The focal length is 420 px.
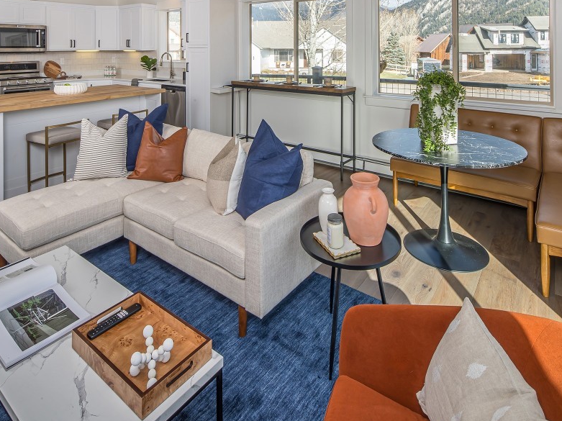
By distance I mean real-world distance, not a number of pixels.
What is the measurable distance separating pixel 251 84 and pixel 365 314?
4.63 m

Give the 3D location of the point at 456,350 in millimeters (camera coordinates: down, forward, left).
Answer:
(337, 1008, -423)

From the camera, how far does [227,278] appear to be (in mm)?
2193

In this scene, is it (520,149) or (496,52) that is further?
(496,52)

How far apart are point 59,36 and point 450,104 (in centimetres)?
659

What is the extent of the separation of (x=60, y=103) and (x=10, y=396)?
10.0 feet

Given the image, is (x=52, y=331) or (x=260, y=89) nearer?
(x=52, y=331)

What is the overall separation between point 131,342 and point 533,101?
4.05 metres

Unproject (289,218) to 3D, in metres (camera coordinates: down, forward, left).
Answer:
(0.04, 2.18, -0.04)

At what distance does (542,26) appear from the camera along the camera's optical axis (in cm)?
378

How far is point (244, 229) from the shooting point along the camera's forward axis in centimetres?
226

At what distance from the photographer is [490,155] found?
2.69 metres

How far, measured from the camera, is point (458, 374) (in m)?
0.97

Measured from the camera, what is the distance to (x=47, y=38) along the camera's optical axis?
6.74m

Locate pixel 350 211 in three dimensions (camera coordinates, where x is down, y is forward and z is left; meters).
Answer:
(0.00, 1.95, -0.32)

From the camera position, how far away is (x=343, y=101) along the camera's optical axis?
195 inches

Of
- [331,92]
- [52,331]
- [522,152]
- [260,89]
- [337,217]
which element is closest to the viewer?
[52,331]

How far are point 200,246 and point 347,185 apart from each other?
8.61ft

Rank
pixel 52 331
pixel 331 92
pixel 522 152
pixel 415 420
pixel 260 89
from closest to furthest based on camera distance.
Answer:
pixel 415 420 → pixel 52 331 → pixel 522 152 → pixel 331 92 → pixel 260 89

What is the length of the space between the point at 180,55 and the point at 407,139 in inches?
206

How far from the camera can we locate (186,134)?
321 cm

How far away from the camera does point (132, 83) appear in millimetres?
6944

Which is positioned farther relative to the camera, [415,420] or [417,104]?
[417,104]
